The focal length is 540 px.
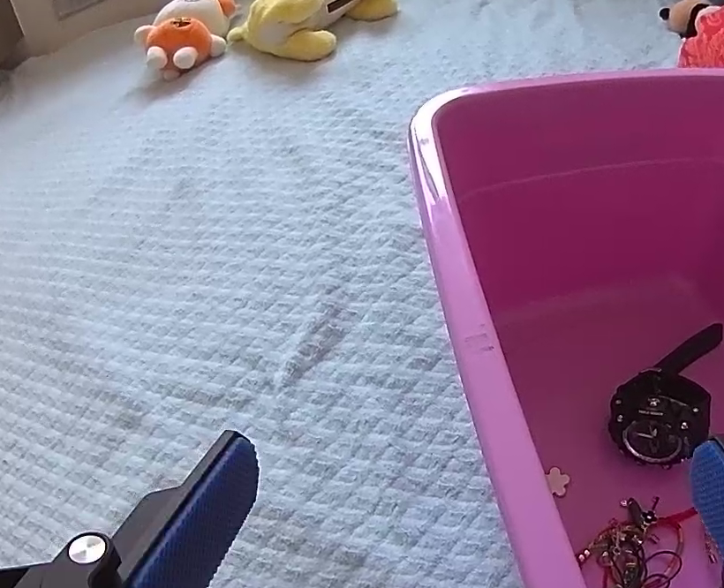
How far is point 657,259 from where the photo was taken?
0.386 meters

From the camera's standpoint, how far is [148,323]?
18.74 inches

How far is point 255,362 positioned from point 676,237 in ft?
1.145

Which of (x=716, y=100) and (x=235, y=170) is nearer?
(x=716, y=100)

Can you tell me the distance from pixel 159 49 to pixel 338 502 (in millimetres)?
728

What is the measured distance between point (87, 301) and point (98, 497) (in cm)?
21.4

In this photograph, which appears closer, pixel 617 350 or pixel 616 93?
pixel 616 93

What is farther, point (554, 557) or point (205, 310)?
point (205, 310)

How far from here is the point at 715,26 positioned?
0.412 metres

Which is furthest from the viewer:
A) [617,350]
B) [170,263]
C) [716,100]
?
[170,263]

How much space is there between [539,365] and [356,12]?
0.682m

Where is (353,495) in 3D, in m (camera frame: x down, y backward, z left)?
(0.133, -0.344, 0.009)

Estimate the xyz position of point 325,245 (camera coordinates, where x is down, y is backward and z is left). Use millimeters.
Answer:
(-43, -490, 34)

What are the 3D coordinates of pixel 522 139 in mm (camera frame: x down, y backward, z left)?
(-95, -311, -95)

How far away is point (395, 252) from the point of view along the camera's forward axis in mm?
471

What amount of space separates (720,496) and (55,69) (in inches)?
50.45

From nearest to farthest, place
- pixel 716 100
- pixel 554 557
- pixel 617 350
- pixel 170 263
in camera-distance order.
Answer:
pixel 554 557
pixel 716 100
pixel 617 350
pixel 170 263

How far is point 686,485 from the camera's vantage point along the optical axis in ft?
0.974

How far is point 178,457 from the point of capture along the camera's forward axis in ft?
1.253

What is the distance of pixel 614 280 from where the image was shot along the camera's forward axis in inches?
15.66

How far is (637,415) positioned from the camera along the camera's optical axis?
0.301 m

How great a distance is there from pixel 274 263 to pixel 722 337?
0.390m

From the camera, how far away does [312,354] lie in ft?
1.380
